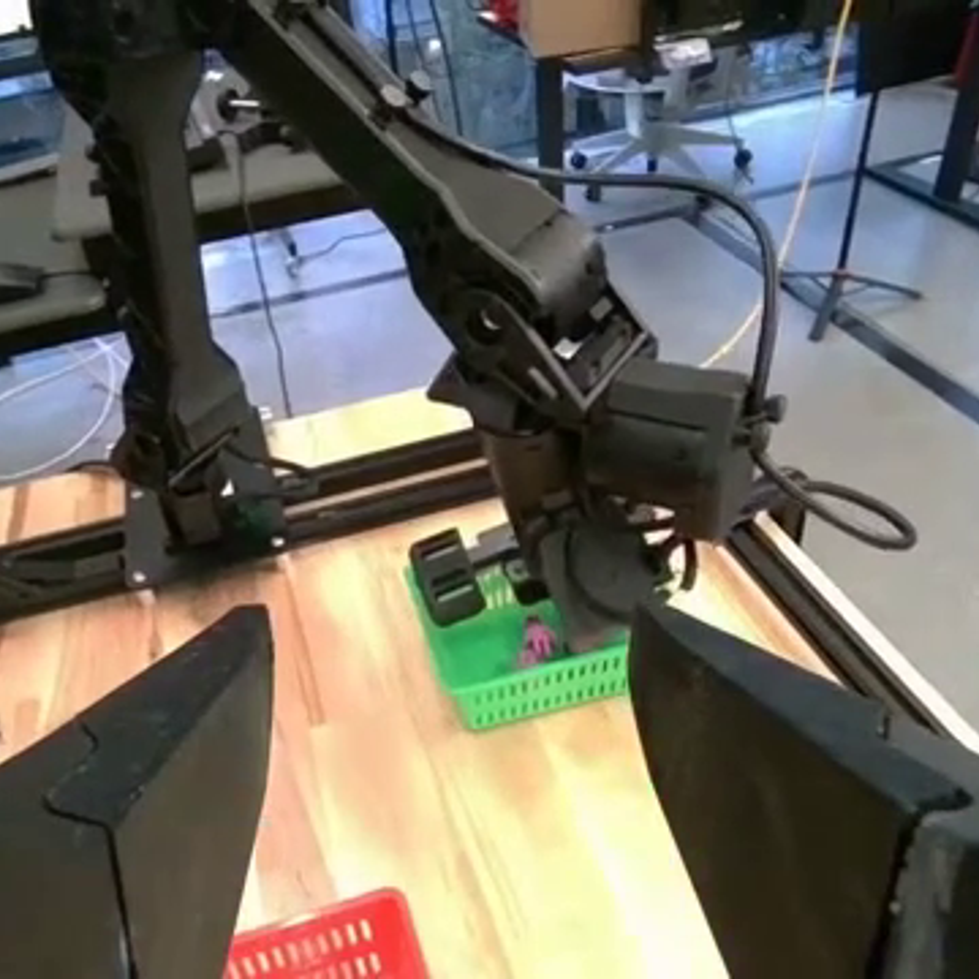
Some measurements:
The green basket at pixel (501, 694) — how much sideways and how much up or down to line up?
5.9cm right, 23.7cm down
